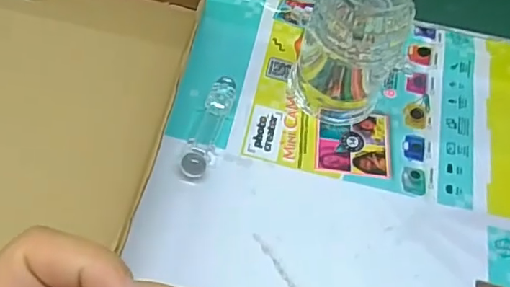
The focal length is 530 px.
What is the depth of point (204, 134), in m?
0.428
